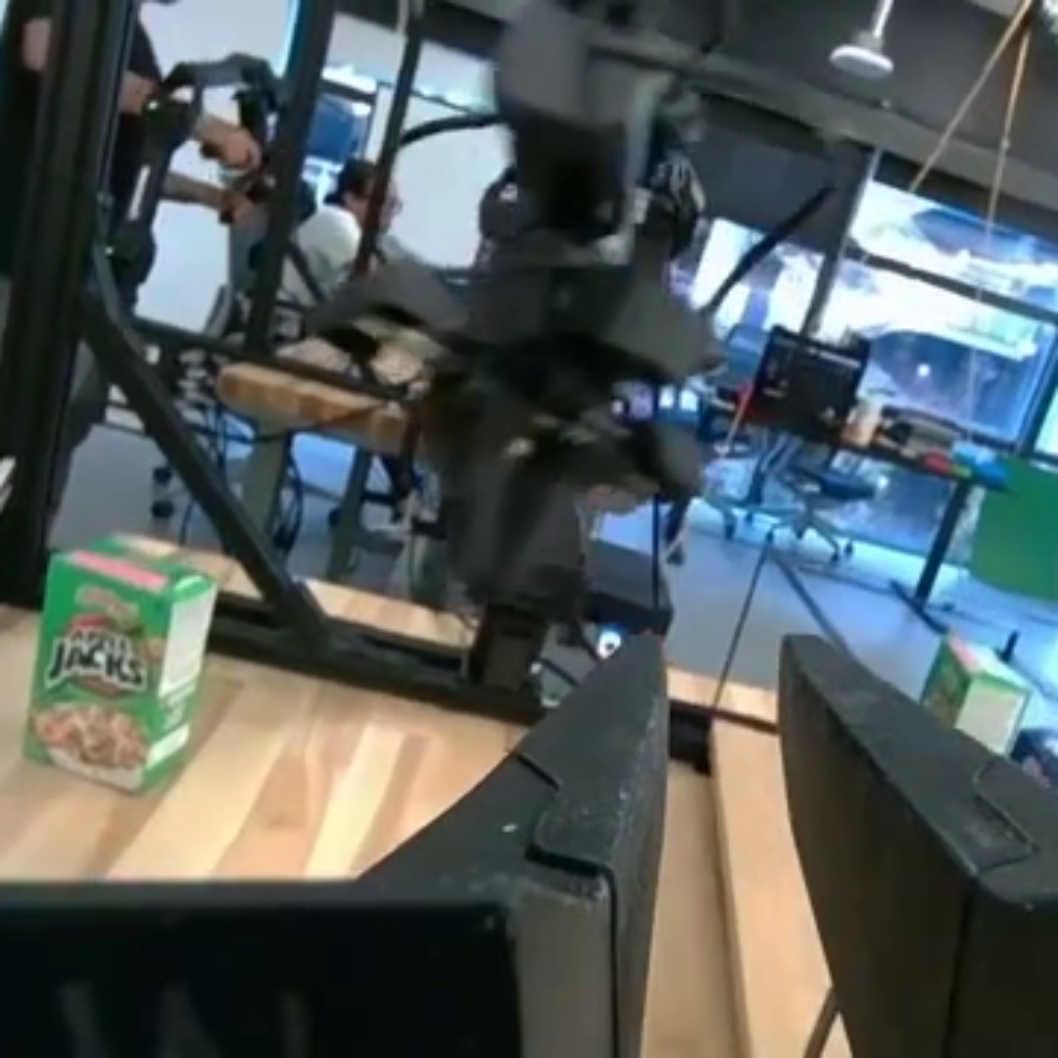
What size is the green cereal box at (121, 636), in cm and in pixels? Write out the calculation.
Real span ≈ 12.8 cm
Opposite edges: (95, 778), (138, 552)
Span in pixels = √((138 − 95)² + (778 − 552)²) = 230 px
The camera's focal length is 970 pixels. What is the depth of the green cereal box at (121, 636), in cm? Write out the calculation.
Depth = focal length × real span / span in pixels = 970 × 12.8 / 230 = 54.0 cm
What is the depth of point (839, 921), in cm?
8.6
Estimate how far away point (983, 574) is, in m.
4.586
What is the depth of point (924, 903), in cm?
6.8
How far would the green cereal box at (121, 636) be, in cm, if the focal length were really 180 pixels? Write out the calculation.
Depth = focal length × real span / span in pixels = 180 × 12.8 / 230 = 10.0 cm
